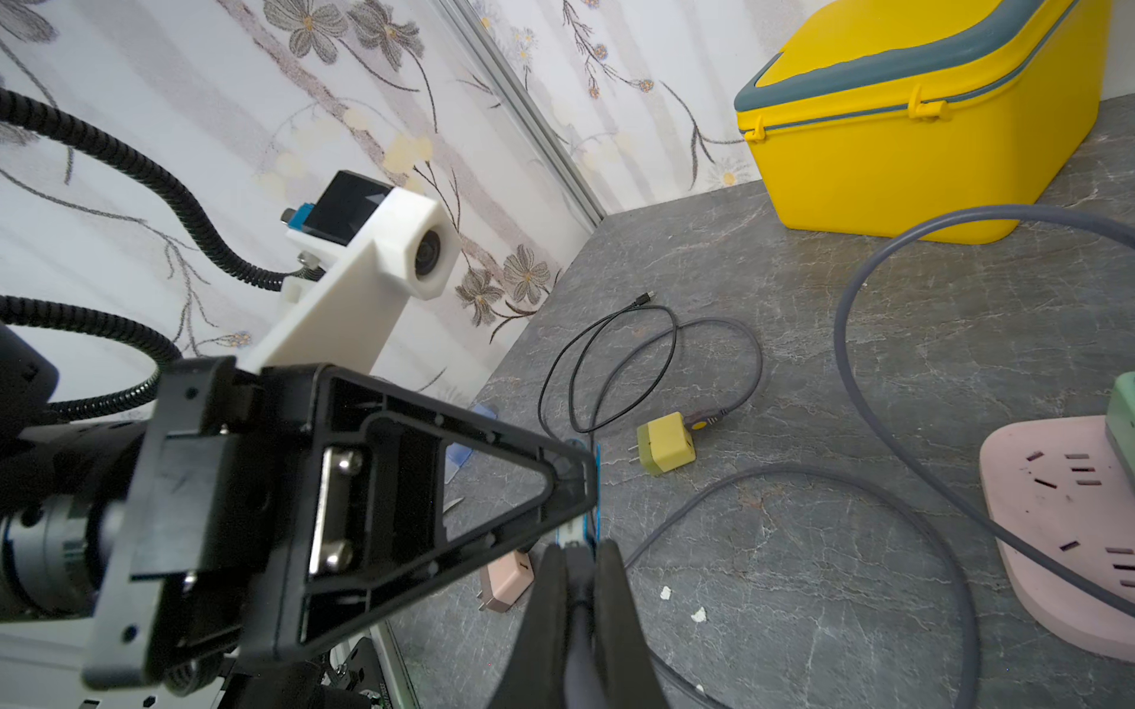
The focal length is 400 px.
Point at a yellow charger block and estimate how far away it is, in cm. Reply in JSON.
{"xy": [664, 436], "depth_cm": 35.0}
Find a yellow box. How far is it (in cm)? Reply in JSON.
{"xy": [924, 109], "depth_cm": 27.0}
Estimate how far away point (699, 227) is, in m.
0.558
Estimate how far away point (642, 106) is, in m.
0.627
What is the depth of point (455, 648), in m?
0.383
